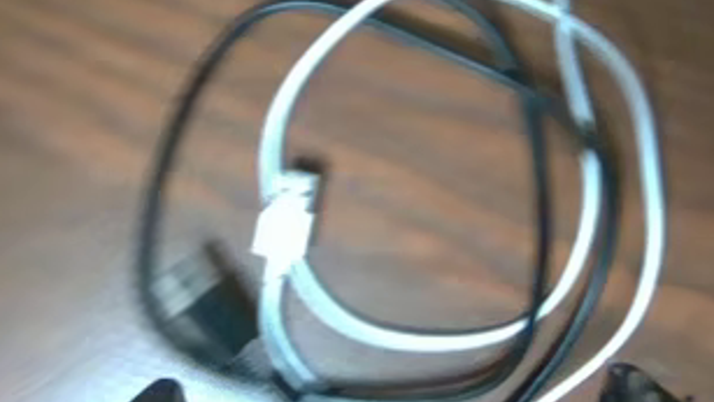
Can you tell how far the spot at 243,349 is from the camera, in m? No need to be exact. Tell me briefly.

The distance between the lens and the spot at 243,349 is 0.25m.

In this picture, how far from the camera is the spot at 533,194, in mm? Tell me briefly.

Measured from the camera, the spot at 533,194 is 236mm away.

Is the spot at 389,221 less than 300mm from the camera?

yes

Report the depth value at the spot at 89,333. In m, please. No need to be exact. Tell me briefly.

The camera is separated from the spot at 89,333 by 0.25m.

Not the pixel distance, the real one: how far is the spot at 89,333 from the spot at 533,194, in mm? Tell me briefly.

From the spot at 89,333 to the spot at 533,194 it is 151mm.

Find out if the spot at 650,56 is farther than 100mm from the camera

yes

